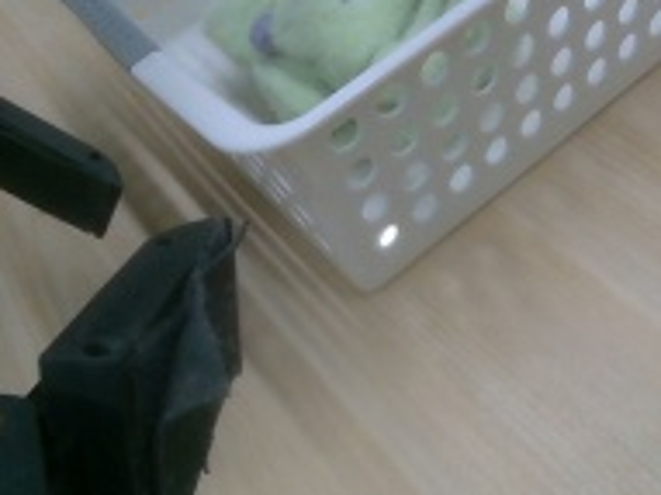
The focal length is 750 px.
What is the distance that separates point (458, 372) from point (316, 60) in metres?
0.113

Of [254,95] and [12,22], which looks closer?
[254,95]

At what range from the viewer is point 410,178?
217 mm

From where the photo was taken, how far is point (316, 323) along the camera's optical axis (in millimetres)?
244

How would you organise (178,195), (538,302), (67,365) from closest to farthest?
(67,365), (538,302), (178,195)

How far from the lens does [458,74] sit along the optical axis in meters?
0.198

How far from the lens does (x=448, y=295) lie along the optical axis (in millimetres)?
233

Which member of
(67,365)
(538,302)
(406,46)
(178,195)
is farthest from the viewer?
(178,195)

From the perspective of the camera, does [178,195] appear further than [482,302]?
Yes

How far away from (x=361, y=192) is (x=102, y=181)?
0.225 feet

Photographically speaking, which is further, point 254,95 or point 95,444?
point 254,95

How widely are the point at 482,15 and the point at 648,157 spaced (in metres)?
0.089

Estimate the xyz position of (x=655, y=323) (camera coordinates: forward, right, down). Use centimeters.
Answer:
(20.5, 9.2, 2.2)

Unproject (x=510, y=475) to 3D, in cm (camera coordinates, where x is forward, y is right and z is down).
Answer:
(19.6, 4.8, 6.0)

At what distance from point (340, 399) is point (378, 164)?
0.236ft

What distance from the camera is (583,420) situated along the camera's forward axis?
0.647ft

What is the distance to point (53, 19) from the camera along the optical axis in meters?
0.408

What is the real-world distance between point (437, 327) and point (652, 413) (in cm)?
6.6

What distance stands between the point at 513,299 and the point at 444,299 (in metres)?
0.022

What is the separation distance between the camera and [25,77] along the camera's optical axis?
0.383 meters

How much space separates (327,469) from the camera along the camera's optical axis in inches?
8.45

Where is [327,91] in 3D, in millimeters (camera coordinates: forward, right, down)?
(259, -1, -54)

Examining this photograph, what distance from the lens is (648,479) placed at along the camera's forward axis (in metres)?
0.183
